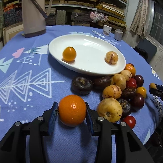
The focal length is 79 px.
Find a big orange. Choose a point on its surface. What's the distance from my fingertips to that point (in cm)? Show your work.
Where the fingertips would meet: at (70, 104), depth ≈ 13.1 cm
Big orange: at (72, 110), depth ≈ 9.1 cm
Forward = object depth − fingertip depth = 9.1 − 13.1 = -4.0 cm
Right of the fingertips ≈ 0.2 cm
Down from the fingertips ≈ -0.3 cm
Distance = √(forward² + right² + down²) = √((-4.0)² + 0.2² + (-0.3)²) = 4.0 cm
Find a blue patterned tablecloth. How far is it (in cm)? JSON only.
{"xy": [21, 68], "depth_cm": 19.7}
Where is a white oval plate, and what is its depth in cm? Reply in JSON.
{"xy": [90, 72], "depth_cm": 15.1}
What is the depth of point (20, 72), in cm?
18.6
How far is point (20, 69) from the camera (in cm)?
19.3
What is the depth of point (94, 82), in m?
0.154
